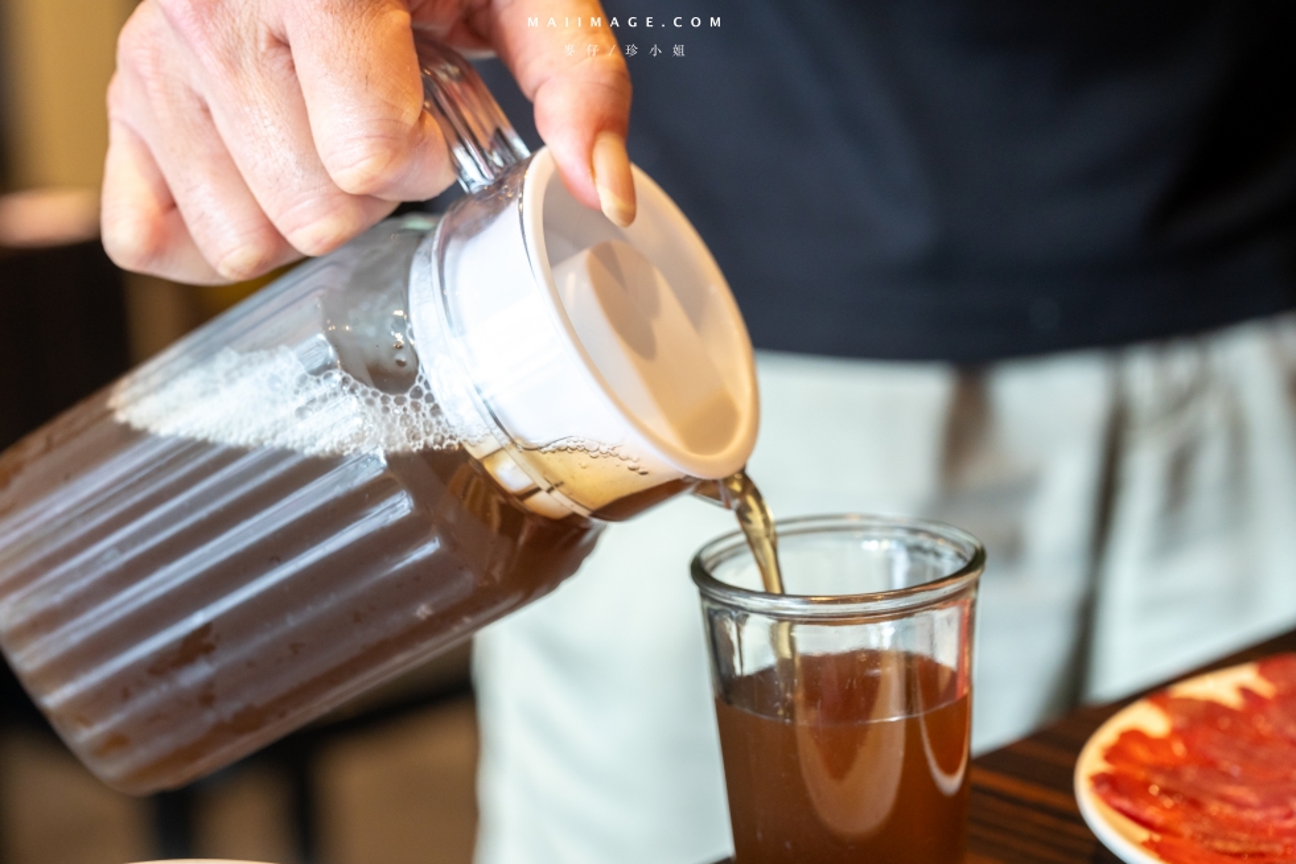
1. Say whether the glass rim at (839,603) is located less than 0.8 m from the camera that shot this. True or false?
True.
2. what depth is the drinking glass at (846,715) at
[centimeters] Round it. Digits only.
56
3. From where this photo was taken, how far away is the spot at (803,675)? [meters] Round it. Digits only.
0.56
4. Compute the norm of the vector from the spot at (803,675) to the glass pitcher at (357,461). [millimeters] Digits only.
121
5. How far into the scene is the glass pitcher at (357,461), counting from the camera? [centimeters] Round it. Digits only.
57
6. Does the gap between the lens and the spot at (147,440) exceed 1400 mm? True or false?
False.
